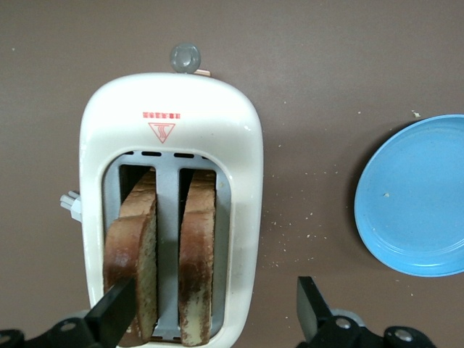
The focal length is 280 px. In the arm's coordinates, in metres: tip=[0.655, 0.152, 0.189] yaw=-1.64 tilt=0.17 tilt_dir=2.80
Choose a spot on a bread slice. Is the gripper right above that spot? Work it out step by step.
Bread slice: at (197, 228)
Going straight down, the gripper lands at: (222, 252)
Error right in the image ≈ -0.010 m
Error up in the image ≈ 0.034 m
Image right, in the arm's axes = (cos(yaw), sin(yaw)) = (cos(-1.64), sin(-1.64)) = (-0.069, -0.998)
Image up, in the arm's axes = (-sin(yaw), cos(yaw)) = (0.998, -0.069)
Move = error right × image right + error up × image up = -0.010 × (-0.069, -0.998) + 0.034 × (0.998, -0.069) = (0.035, 0.008) m
Target = tip + move = (0.655, 0.152) + (0.035, 0.008) = (0.690, 0.160) m
Length of the move = √(0.035² + 0.008²) = 0.036 m
Lined up (within 0.02 m)? 0.036 ≥ 0.02, so no
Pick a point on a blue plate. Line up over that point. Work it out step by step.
Blue plate: at (409, 192)
Going straight down, the gripper lands at: (222, 252)
Error right in the image ≈ 0.217 m
Error up in the image ≈ -0.007 m, after correcting for the viewing angle (in raw pixels, the point is above the landing spot)
Image right, in the arm's axes = (cos(yaw), sin(yaw)) = (cos(-1.64), sin(-1.64)) = (-0.069, -0.998)
Image up, in the arm's axes = (-sin(yaw), cos(yaw)) = (0.998, -0.069)
Move = error right × image right + error up × image up = 0.217 × (-0.069, -0.998) + (-0.007) × (0.998, -0.069) = (-0.022, -0.216) m
Target = tip + move = (0.655, 0.152) + (-0.022, -0.216) = (0.633, -0.064) m
Length of the move = √((-0.022)² + (-0.216)²) = 0.217 m
Lined up to begin with (within 0.02 m)? 0.217 ≥ 0.02, so no
